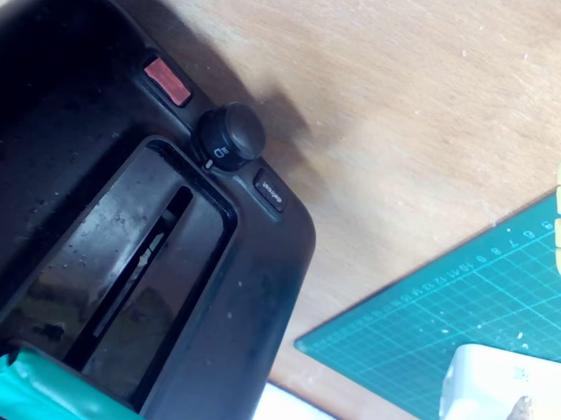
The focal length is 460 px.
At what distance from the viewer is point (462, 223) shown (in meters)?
0.341

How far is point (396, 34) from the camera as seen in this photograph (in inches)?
10.34

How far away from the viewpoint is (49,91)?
0.222 m

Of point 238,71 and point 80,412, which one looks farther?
point 238,71

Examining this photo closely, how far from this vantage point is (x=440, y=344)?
46.2cm

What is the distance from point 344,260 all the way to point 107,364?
260 millimetres

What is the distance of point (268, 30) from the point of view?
29.0 centimetres

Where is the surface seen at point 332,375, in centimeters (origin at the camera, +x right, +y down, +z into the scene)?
(6.9, 22.1, 60.2)

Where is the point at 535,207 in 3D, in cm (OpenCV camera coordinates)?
(17.3, -0.2, 30.5)

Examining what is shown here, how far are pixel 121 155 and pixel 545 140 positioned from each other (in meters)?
0.242

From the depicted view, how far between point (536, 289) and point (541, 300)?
14mm

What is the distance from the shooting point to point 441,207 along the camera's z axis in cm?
33.7

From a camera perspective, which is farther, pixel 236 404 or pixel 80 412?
pixel 236 404

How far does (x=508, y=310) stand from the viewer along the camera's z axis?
1.275 ft

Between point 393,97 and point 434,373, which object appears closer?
point 393,97

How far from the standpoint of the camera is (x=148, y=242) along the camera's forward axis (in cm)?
23.4

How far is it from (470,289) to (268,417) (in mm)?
395

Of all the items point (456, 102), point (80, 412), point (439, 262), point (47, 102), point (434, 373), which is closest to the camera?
point (80, 412)

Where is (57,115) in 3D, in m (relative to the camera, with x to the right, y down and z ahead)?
(-0.103, -0.043, 0.220)

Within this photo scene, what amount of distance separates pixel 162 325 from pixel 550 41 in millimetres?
244

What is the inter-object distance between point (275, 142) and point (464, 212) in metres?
0.151

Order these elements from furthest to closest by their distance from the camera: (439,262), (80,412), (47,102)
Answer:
(439,262), (47,102), (80,412)

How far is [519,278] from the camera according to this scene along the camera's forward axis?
35.8 cm
